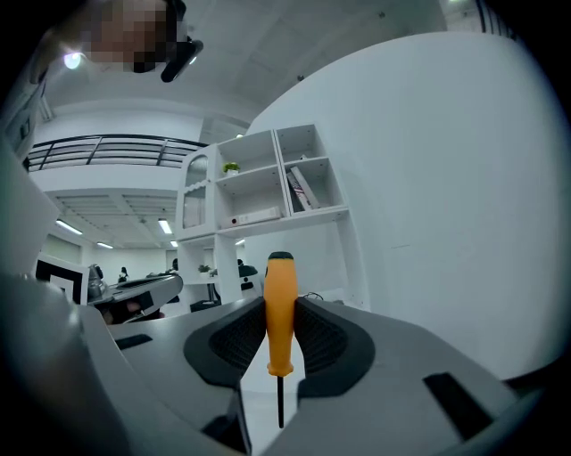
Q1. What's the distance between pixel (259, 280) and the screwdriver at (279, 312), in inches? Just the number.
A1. 62.7

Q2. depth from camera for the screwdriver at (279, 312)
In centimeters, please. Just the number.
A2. 9.7

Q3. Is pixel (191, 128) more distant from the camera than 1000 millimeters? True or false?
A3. true

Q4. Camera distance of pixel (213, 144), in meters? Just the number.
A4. 0.782

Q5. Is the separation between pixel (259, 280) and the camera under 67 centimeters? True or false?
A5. false

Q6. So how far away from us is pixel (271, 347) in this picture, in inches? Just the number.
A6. 3.8

